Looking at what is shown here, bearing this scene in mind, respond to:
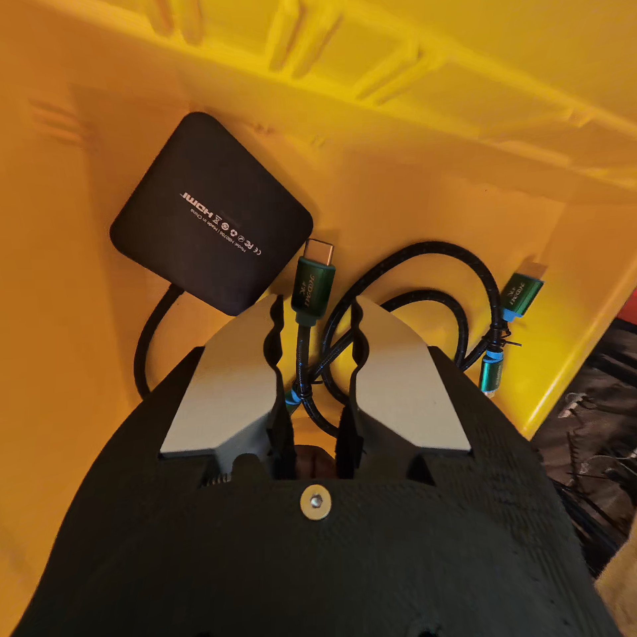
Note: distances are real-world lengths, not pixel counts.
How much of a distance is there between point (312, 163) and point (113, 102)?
0.074m

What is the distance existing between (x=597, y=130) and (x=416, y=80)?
0.056m

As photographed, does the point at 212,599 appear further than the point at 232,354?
No

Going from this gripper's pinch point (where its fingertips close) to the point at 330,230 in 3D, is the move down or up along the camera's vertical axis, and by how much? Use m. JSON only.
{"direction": "up", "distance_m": 0.035}

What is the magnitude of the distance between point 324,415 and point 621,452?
3.902 m

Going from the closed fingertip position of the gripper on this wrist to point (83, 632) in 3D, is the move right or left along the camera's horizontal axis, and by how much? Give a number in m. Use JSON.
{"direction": "left", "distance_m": 0.031}

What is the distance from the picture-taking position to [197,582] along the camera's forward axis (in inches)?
1.59

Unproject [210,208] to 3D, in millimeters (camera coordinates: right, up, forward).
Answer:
(-42, 43, 105)

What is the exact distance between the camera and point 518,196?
0.530 feet

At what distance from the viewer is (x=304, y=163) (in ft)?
0.391

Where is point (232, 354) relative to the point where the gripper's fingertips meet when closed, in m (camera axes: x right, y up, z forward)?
(-0.028, -0.022, -0.054)

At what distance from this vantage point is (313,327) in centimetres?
16.1

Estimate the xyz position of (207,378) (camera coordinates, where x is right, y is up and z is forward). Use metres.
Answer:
(-0.034, -0.018, 0.081)

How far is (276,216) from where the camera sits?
0.114 metres

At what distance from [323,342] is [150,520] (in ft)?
0.391

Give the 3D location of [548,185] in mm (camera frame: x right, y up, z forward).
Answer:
(119, 69, 138)

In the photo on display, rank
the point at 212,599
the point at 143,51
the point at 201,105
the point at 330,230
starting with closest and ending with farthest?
the point at 212,599
the point at 143,51
the point at 201,105
the point at 330,230

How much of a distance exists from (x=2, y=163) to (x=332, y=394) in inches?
6.67

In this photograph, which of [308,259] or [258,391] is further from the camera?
[308,259]

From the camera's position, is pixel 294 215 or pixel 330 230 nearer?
pixel 294 215

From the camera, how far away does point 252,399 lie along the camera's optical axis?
0.074 metres

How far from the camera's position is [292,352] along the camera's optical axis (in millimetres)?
163

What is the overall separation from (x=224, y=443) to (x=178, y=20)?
0.088 meters

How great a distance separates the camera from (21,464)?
81mm

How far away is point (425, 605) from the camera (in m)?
0.038

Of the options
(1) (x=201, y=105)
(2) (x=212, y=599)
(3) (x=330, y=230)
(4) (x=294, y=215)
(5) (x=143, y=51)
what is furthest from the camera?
(3) (x=330, y=230)

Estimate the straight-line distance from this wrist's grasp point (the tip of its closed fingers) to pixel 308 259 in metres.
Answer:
0.026
